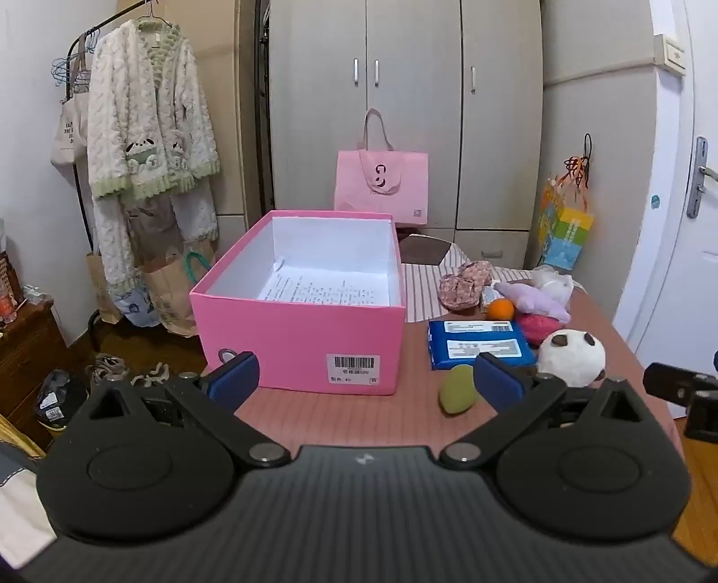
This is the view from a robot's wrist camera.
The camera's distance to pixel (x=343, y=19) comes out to 0.924 m.
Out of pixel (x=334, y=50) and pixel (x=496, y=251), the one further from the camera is pixel (x=496, y=251).
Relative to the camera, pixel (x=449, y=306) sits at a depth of 0.470 m.
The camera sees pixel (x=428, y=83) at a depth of 1.036 m.
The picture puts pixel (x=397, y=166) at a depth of 1.090 m.
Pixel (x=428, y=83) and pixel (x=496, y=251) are 0.731 m apart.
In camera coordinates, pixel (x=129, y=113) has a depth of 0.763 m.
